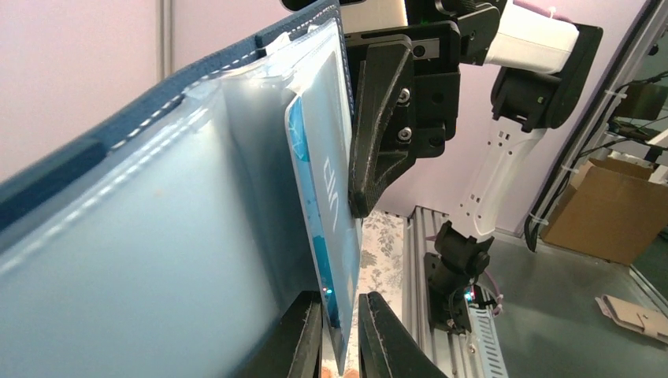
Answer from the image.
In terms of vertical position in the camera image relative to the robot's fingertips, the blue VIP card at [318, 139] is further up.
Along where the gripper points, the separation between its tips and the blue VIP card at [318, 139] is 1.2 cm.
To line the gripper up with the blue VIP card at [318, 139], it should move 0.6 cm to the left and 4.6 cm up.
